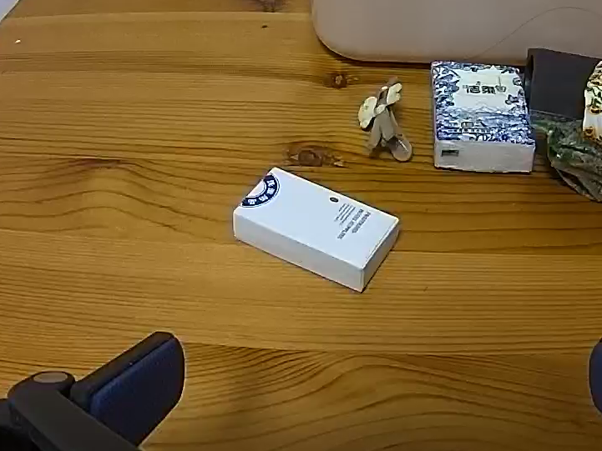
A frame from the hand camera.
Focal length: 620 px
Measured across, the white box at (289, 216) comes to 0.034 meters.
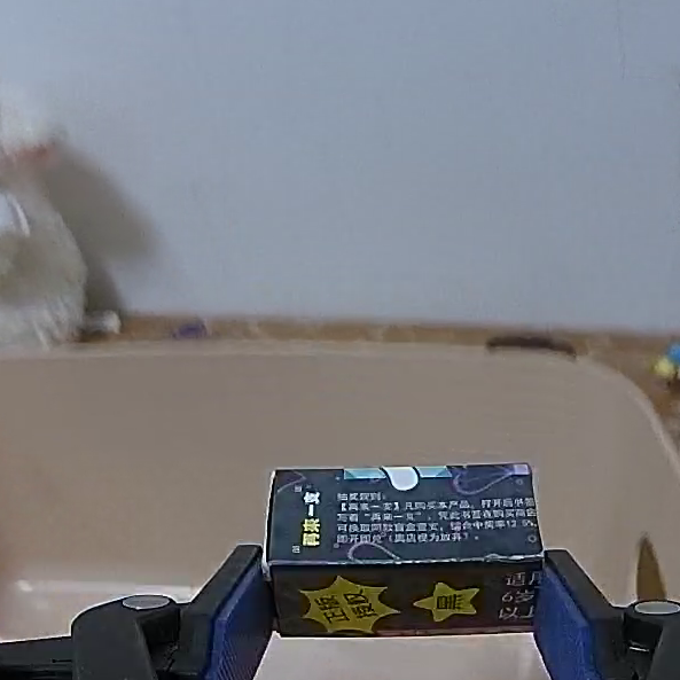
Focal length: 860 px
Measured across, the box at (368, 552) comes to 0.028 meters.
